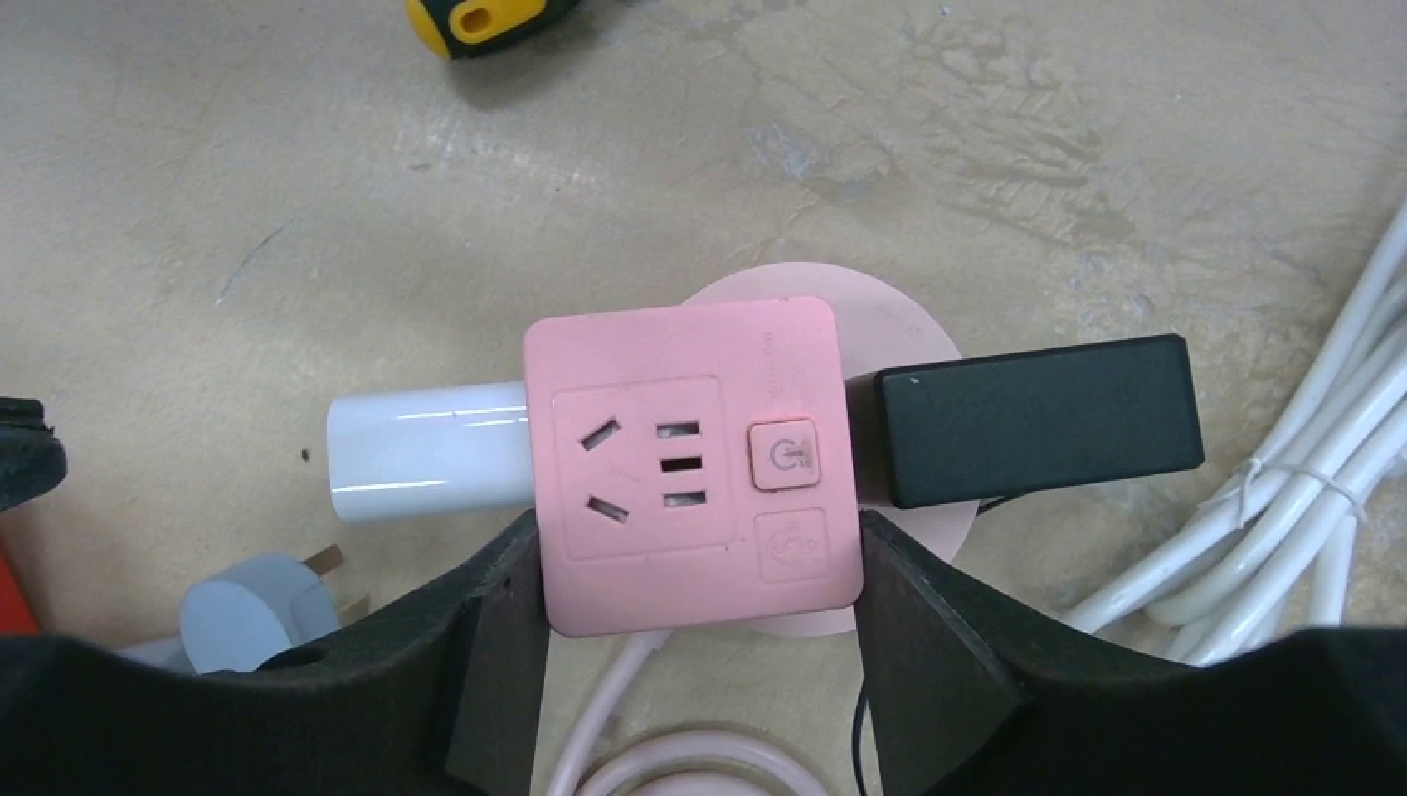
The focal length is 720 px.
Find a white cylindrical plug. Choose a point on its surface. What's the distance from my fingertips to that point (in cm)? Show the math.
Where the fingertips would meet: pixel (707, 536), depth: about 14.8 cm
White cylindrical plug: pixel (427, 446), depth: about 14.5 cm
Forward = object depth - fingertip depth = 14.5 - 14.8 = -0.3 cm
Right of the fingertips: about -5.7 cm
Down from the fingertips: about -1.8 cm
Distance = sqrt(forward^2 + right^2 + down^2) = sqrt((-0.3)^2 + (-5.7)^2 + (-1.8)^2) = 6.0 cm
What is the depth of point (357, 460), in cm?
14.3
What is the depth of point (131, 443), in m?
0.212
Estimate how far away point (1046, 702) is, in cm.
6.3
